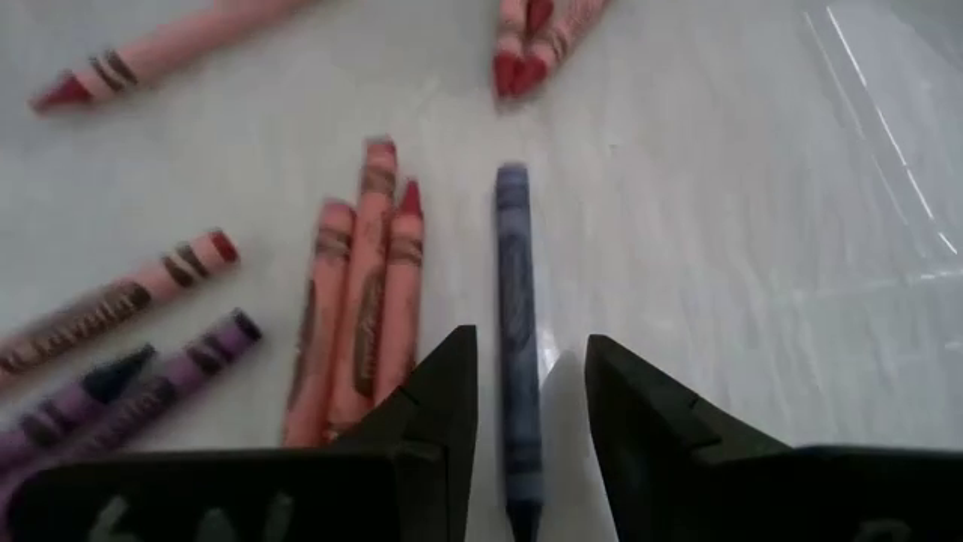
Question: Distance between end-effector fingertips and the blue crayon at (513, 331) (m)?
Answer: 0.010 m

